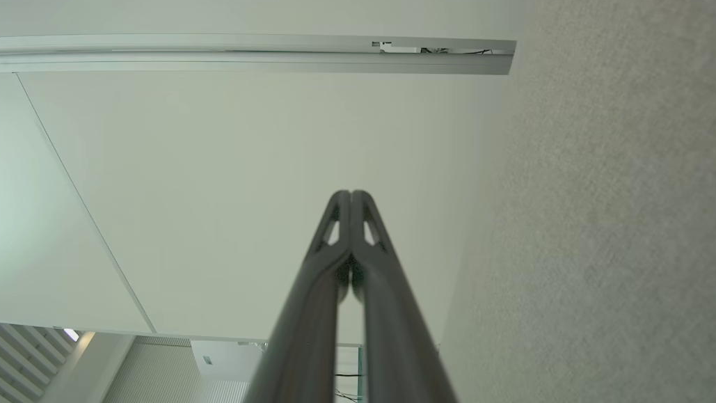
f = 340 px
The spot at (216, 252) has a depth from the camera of nine hundred sixty-nine millimetres.
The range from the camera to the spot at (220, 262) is nine hundred ninety-two millimetres.
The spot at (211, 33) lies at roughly six hundred thirty-six millimetres from the camera.
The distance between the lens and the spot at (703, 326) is one hundred thirty-five millimetres.
